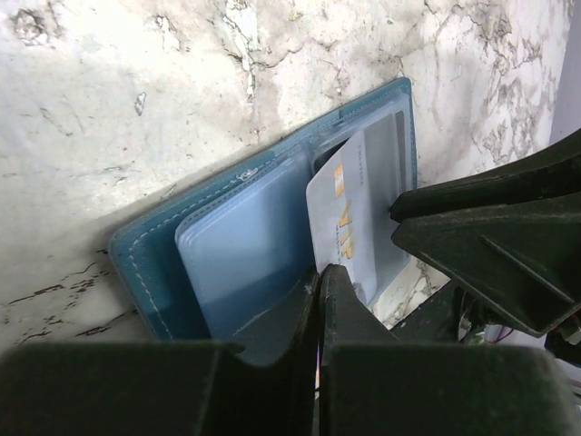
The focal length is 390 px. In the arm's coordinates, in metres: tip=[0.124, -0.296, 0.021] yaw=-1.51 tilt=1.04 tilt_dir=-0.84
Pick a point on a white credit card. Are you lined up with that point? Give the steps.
White credit card: at (339, 185)
Where the gripper would land if lowered vertically: (290, 261)
Error right in the picture ≈ 0.016 m
Error up in the picture ≈ 0.030 m
Picture right, in the arm's axes = (cos(yaw), sin(yaw)) = (cos(-1.51), sin(-1.51)) = (0.061, -0.998)
Picture up, in the arm's axes = (-sin(yaw), cos(yaw)) = (0.998, 0.061)
Move = error right × picture right + error up × picture up = 0.016 × (0.061, -0.998) + 0.030 × (0.998, 0.061) = (0.031, -0.014) m
Target = tip + move = (0.124, -0.296) + (0.031, -0.014) = (0.155, -0.310) m
Distance to move = √(0.031² + (-0.014)²) = 0.034 m
Lined up (within 0.02 m)? 0.034 ≥ 0.02, so no
